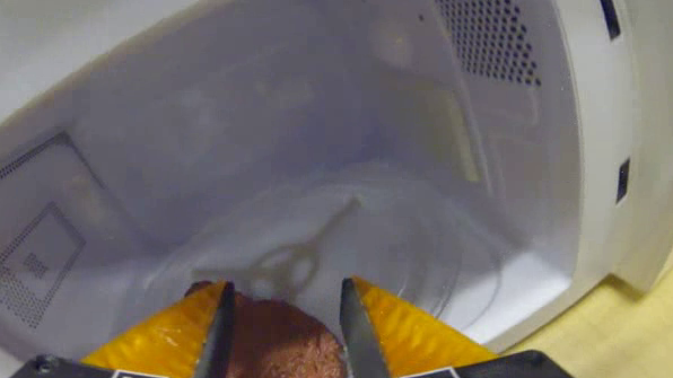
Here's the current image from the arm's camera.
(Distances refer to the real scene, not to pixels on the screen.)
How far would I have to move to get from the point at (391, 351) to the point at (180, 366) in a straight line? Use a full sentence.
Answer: From the point at (391, 351) to the point at (180, 366) it is 5.7 centimeters.
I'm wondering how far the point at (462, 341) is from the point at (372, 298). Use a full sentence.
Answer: The point at (372, 298) and the point at (462, 341) sit about 4.3 centimeters from each other.
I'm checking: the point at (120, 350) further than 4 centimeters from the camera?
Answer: Yep
